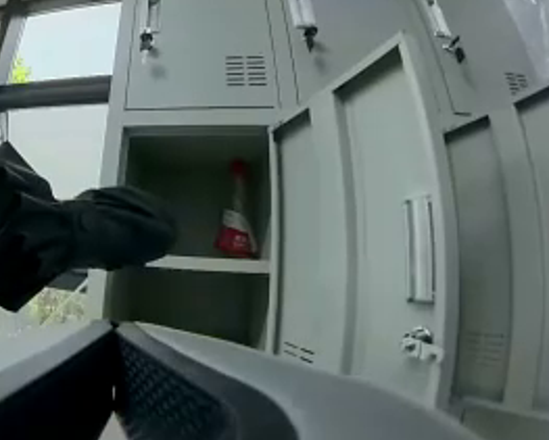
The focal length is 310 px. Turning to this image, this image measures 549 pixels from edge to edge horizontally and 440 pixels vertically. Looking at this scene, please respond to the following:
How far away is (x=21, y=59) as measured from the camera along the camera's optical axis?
1118 millimetres

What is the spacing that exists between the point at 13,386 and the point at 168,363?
1.61 inches

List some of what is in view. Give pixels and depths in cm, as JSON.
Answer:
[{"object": "red-capped bottle", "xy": [236, 215], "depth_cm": 68.4}, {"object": "umbrella", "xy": [11, 226], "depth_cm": 12.8}]

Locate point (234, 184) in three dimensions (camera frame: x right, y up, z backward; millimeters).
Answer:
(-88, 81, -738)

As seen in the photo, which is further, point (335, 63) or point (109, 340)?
point (335, 63)

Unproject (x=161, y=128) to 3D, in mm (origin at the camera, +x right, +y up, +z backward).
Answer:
(-173, 148, -472)

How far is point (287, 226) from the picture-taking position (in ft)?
1.55

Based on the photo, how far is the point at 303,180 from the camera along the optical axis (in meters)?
0.44

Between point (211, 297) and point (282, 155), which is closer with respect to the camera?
point (282, 155)

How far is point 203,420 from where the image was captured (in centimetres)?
7.2

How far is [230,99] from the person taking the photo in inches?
19.42

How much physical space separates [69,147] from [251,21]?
1.06 m

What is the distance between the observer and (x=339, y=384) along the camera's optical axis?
0.274ft

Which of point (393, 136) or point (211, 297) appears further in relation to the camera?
point (211, 297)

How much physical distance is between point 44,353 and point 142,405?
0.113ft

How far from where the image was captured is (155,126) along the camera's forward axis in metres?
0.47

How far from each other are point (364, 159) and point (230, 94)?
25.0 centimetres

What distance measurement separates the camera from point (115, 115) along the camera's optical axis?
1.481ft
